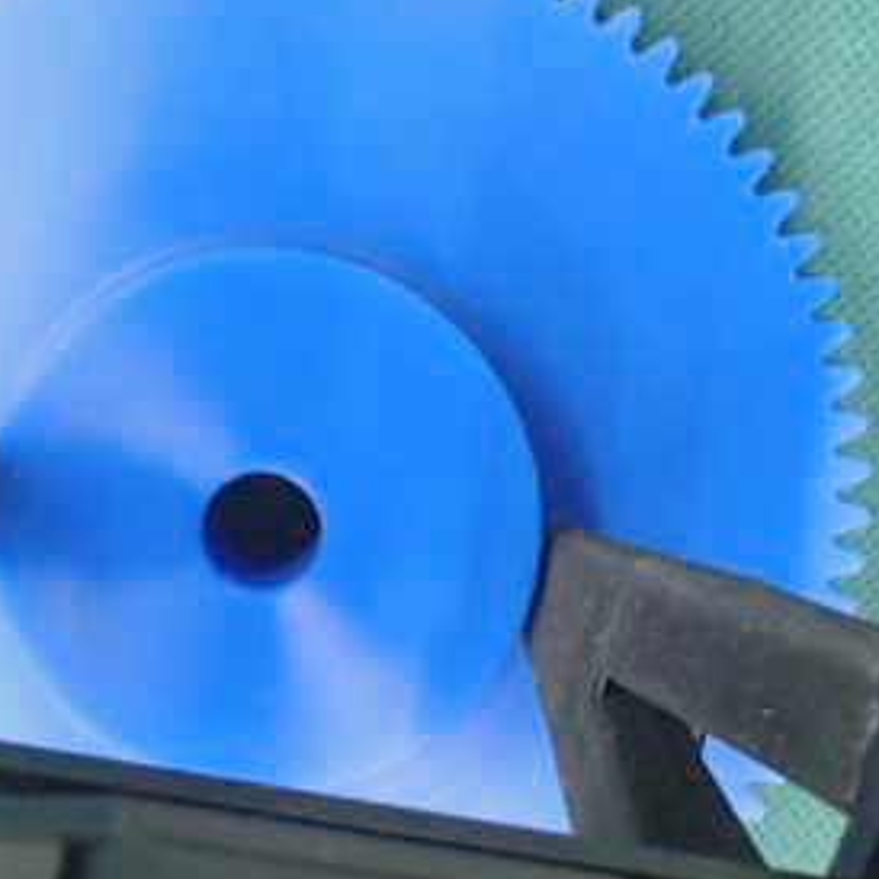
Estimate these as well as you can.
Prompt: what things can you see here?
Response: a blue toothed wheel with a round raised centre, a dark grey gripper-like part, and a green textured surface.

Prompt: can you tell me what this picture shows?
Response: it's a close-up of a shiny blue gear with a dark hole in its centre, partly covered by a dark angular piece, over a green textured surface.

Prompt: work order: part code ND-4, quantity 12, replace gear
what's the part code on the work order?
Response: ND-4

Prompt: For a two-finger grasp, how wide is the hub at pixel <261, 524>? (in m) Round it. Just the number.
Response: 0.01

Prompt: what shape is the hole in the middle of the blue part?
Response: the hole is round.

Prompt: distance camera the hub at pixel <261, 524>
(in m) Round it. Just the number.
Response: 0.19

